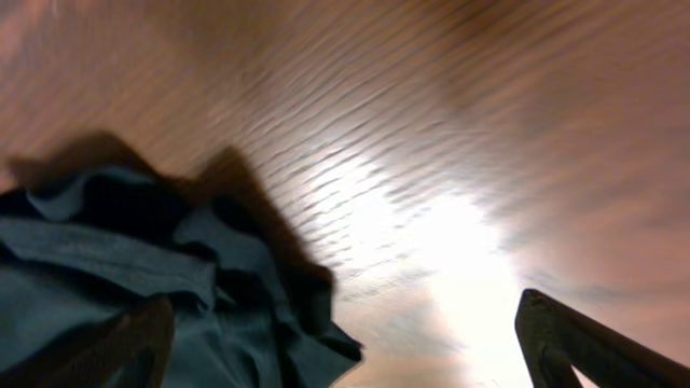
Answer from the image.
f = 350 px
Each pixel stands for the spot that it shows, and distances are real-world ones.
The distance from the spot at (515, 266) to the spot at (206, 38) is 149 mm.
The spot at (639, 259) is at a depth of 136 mm.
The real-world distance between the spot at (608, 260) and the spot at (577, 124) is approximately 62 mm.
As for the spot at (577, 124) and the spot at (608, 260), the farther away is the spot at (608, 260).
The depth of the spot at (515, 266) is 147 mm.
